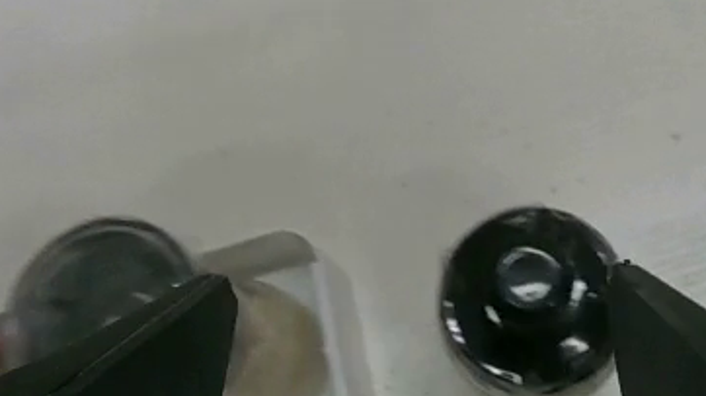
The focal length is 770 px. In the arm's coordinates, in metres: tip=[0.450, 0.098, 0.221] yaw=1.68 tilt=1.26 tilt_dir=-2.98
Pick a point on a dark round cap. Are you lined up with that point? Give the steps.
Dark round cap: at (525, 277)
Where the gripper would land if lowered straight down: (477, 357)
Offset right in the image ≈ 0.015 m
Offset up in the image ≈ 0.020 m
Image right, in the arm's axes = (cos(yaw), sin(yaw)) = (cos(1.68), sin(1.68)) = (-0.109, 0.994)
Image up, in the arm's axes = (-sin(yaw), cos(yaw)) = (-0.994, -0.109)
Move = offset right · image right + offset up · image up = 0.015 · (-0.109, 0.994) + 0.020 · (-0.994, -0.109) = (-0.022, 0.013) m
Goal = tip + move = (0.450, 0.098) + (-0.022, 0.013) = (0.428, 0.111) m
Distance to move = √((-0.022)² + 0.013²) = 0.026 m
Lined up (within 0.02 m)? 0.026 ≥ 0.02, so no
